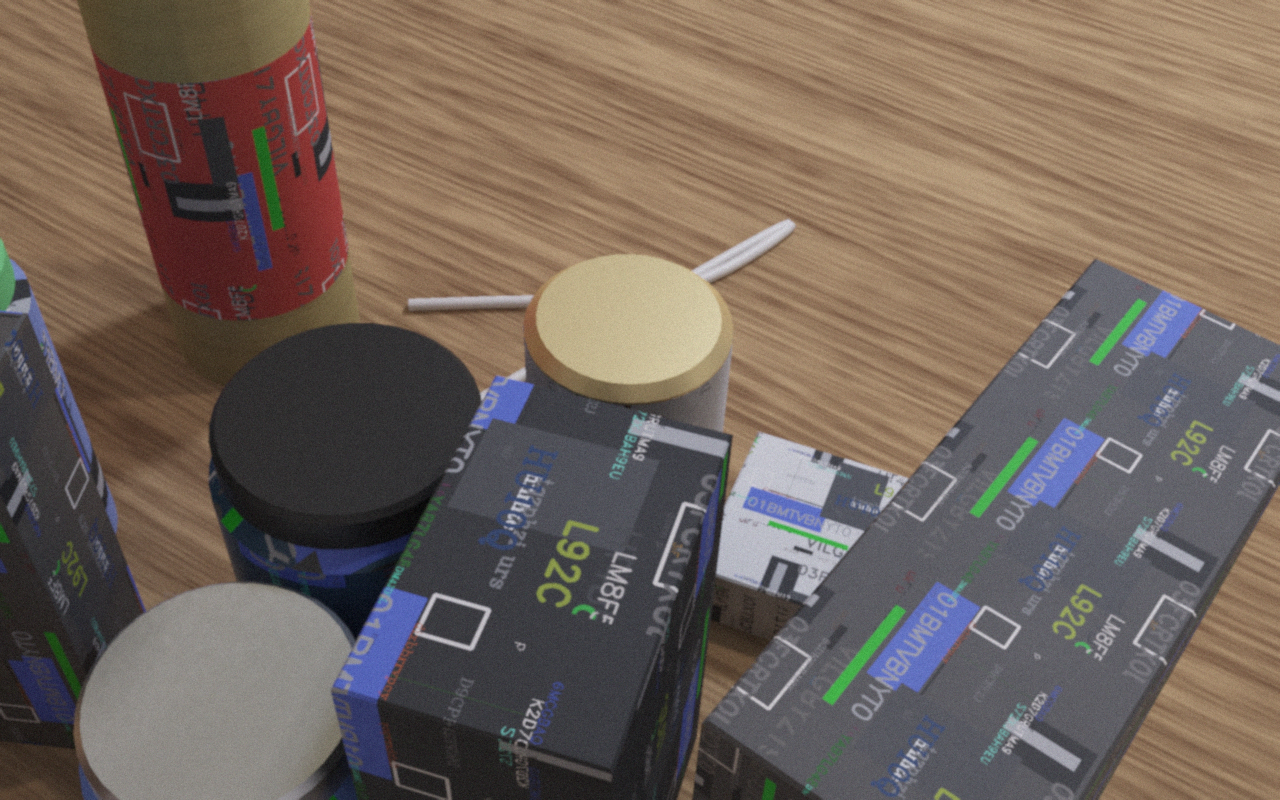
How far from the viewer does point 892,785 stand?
0.23 metres

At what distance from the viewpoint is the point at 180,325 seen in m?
0.57

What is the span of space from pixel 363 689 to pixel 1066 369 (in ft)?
0.55

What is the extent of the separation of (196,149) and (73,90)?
0.882 feet

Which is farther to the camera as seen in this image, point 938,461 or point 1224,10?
point 1224,10

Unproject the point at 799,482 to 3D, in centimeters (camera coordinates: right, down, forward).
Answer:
(5.9, 3.0, 52.3)

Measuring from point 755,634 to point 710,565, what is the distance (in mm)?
127

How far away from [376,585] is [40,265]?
0.32 metres

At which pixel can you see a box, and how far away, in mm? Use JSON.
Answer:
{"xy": [544, 611], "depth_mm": 328}

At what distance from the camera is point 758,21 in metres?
0.78

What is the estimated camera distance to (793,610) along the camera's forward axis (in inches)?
19.34

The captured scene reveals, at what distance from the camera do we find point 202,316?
55.6cm

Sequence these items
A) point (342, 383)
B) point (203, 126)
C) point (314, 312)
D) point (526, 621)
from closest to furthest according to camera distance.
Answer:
point (526, 621) < point (342, 383) < point (203, 126) < point (314, 312)

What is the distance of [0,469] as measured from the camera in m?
0.37

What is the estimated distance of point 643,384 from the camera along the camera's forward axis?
42.6 cm

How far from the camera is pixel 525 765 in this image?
1.019ft

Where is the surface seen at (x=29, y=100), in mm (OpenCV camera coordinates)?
(-304, -149, 711)

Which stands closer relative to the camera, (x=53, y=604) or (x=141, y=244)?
(x=53, y=604)
